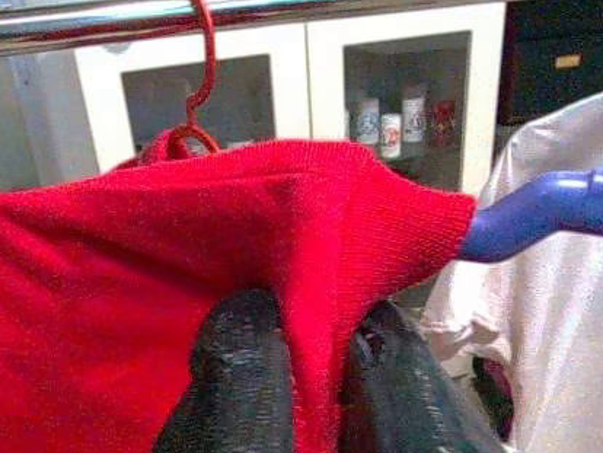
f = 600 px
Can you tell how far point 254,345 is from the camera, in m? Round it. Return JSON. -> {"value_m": 0.07}
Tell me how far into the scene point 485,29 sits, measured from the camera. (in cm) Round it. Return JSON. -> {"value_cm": 106}
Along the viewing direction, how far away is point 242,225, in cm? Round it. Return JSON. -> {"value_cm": 8}
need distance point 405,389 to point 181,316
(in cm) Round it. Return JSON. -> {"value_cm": 5}
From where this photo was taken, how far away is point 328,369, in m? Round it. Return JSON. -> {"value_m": 0.07}
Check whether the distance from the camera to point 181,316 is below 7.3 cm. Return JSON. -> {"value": false}
